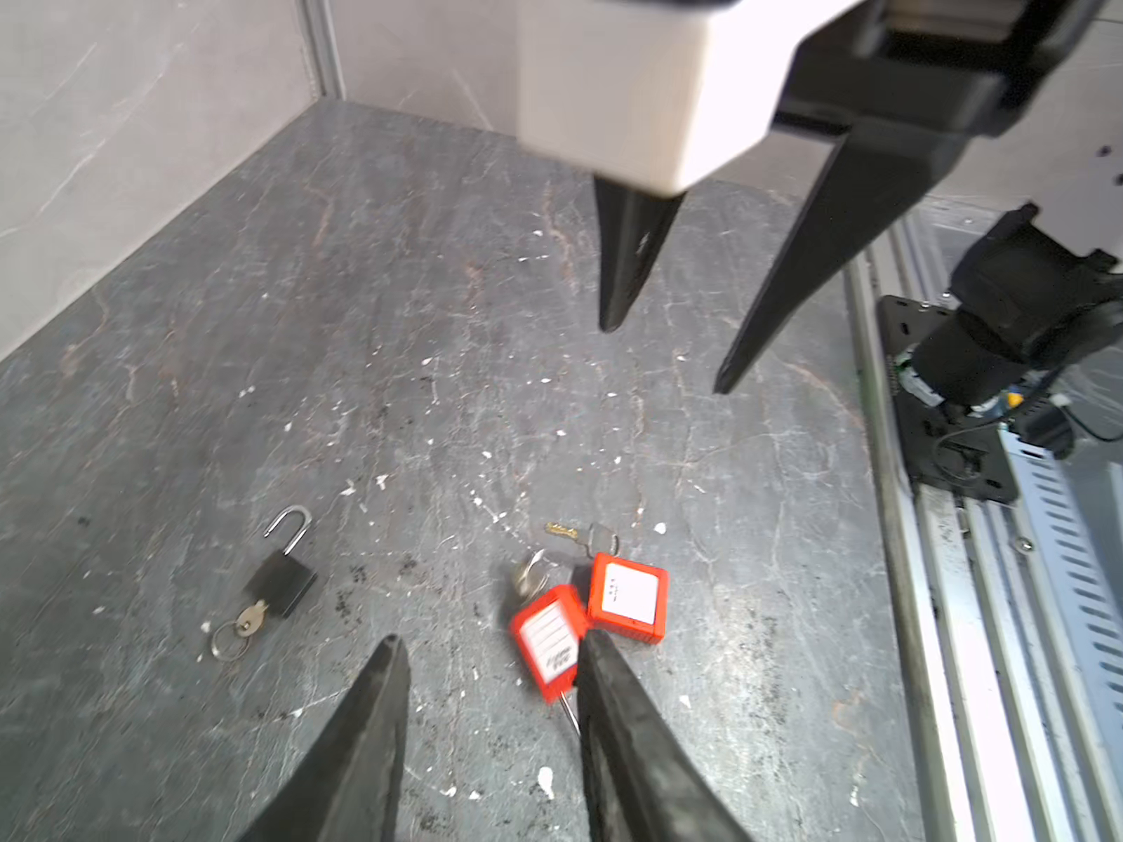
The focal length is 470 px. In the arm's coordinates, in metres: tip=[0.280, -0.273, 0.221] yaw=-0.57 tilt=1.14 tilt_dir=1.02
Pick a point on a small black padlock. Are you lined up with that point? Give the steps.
Small black padlock: at (284, 577)
Spot straight below the gripper: (497, 755)
Error right in the image ~ -0.132 m
Error up in the image ~ 0.085 m
Image right, in the arm's axes = (cos(yaw), sin(yaw)) = (cos(-0.57), sin(-0.57)) = (0.842, -0.540)
Image up, in the arm's axes = (-sin(yaw), cos(yaw)) = (0.540, 0.842)
Move = error right * image right + error up * image up = -0.132 * (0.842, -0.540) + 0.085 * (0.540, 0.842) = (-0.065, 0.143) m
New position = tip + move = (0.280, -0.273) + (-0.065, 0.143) = (0.215, -0.130) m
Length of the move = sqrt((-0.065)**2 + 0.143**2) = 0.157 m
Lined up (within 0.02 m)? 0.157 >= 0.02, so no
